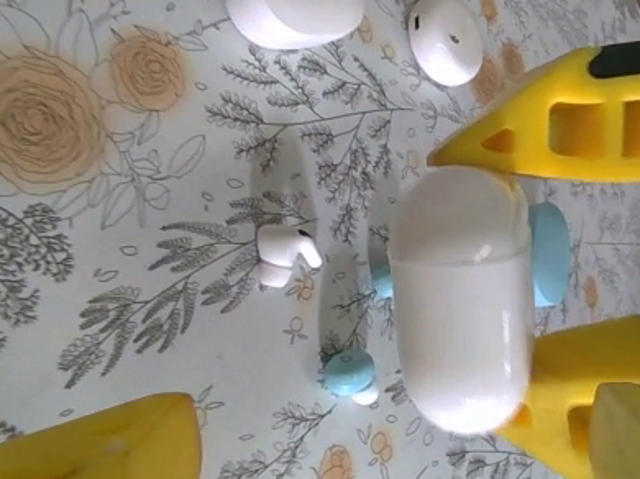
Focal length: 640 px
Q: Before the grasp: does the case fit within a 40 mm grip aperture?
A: yes
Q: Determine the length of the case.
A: The span of the case along its longest direction is 43 mm.
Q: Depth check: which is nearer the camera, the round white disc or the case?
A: In the depth comparison of the round white disc and the case, the closer one is the case.
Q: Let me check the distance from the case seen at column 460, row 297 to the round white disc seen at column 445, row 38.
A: The Euclidean distance from the case to the round white disc measures 243 mm.
